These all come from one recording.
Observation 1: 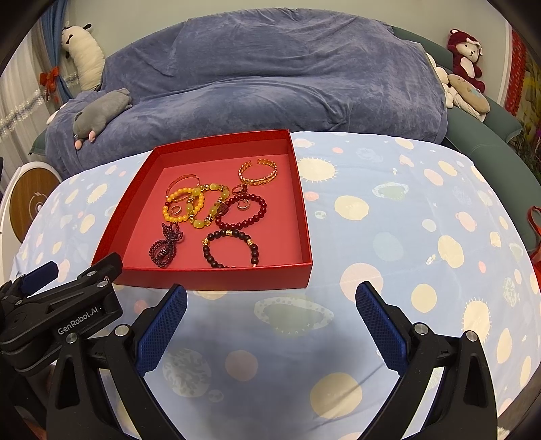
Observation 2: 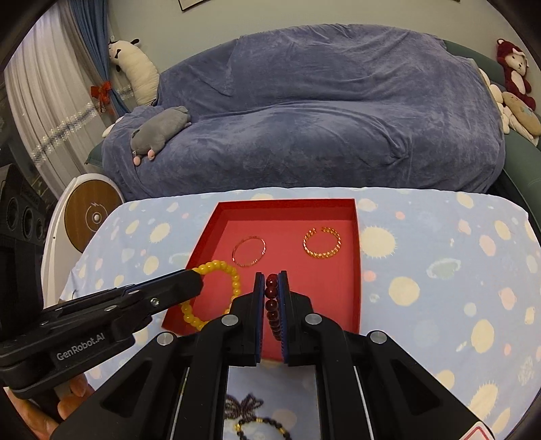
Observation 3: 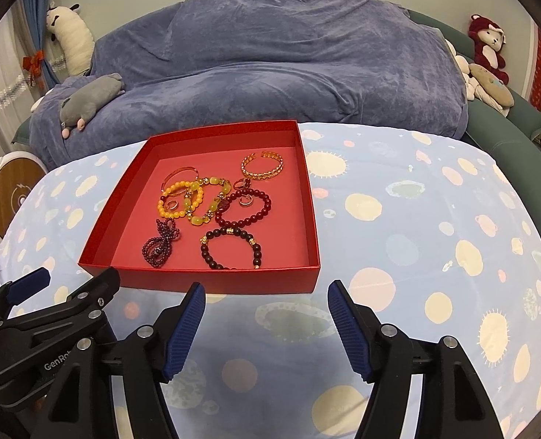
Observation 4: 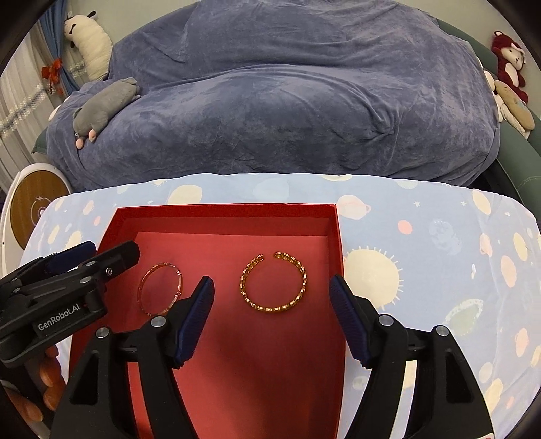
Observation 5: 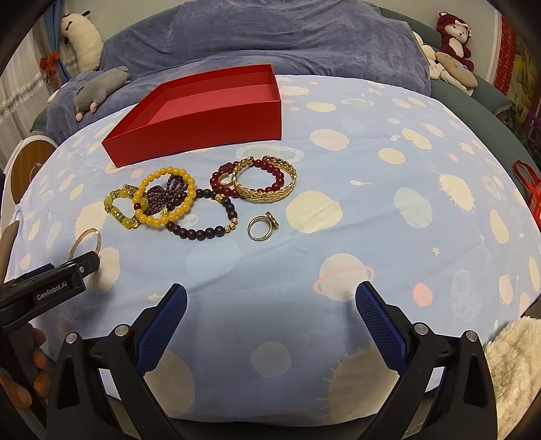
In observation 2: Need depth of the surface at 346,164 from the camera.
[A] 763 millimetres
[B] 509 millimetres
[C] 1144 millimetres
[A] 763 millimetres
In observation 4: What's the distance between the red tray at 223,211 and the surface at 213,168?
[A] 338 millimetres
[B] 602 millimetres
[B] 602 millimetres
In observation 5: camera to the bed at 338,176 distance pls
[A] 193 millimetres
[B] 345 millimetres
[A] 193 millimetres
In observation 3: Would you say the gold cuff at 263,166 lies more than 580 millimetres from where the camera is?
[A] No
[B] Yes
[A] No
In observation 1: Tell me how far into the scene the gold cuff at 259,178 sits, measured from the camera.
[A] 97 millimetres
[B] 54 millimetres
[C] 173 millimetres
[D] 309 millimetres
[D] 309 millimetres
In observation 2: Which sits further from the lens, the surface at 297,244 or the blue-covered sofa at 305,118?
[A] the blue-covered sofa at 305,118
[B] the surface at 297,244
[A] the blue-covered sofa at 305,118
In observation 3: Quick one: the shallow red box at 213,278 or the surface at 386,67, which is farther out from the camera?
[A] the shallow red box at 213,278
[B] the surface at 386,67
[B] the surface at 386,67
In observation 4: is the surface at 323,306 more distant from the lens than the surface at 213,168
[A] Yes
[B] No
[B] No
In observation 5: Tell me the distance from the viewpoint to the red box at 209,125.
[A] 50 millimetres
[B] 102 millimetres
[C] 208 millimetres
[C] 208 millimetres
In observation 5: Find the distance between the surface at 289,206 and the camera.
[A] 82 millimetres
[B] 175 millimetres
[B] 175 millimetres
